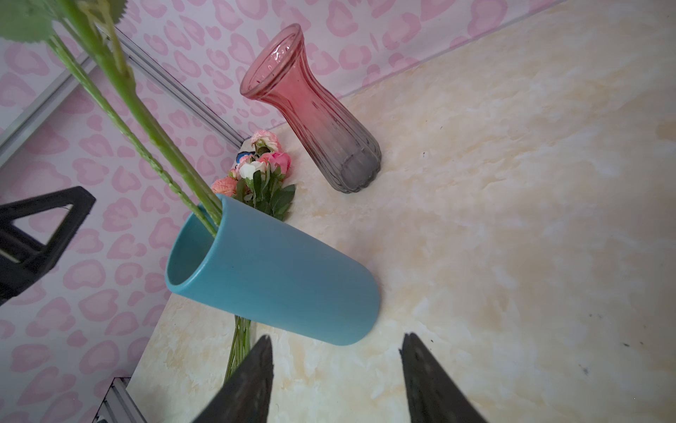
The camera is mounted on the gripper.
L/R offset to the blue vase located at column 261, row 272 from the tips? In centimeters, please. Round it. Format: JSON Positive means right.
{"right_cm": -5}
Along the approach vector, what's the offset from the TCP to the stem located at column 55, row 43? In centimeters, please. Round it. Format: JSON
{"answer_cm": 11}
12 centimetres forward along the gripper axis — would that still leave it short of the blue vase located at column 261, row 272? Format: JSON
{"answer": false}
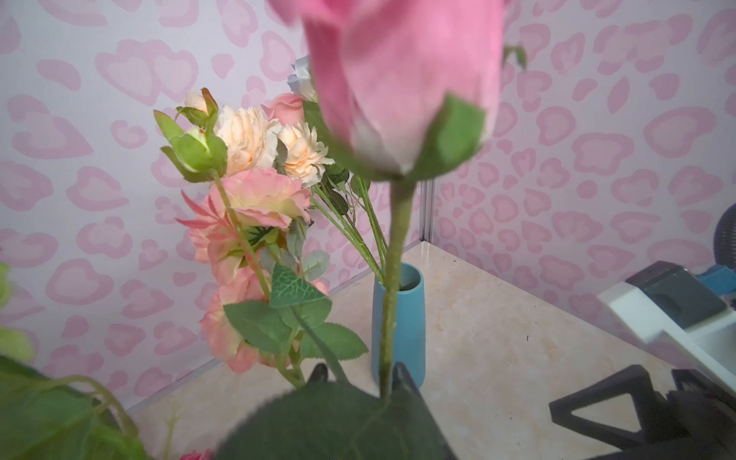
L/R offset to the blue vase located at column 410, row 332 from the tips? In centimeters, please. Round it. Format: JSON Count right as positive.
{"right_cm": 8}
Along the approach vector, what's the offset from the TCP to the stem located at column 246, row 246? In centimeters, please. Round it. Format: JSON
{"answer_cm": 6}
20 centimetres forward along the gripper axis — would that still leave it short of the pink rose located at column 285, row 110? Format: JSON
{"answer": true}
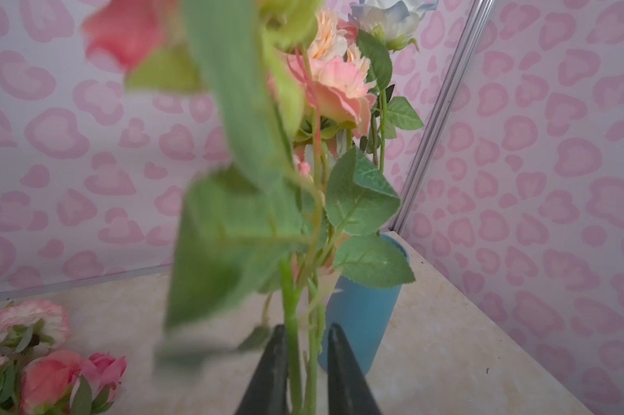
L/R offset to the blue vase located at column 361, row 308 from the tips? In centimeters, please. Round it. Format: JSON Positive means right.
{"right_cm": 8}
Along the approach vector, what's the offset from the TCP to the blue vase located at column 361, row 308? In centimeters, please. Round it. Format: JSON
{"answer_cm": 20}
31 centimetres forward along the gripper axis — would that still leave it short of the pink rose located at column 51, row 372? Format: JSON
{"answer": false}
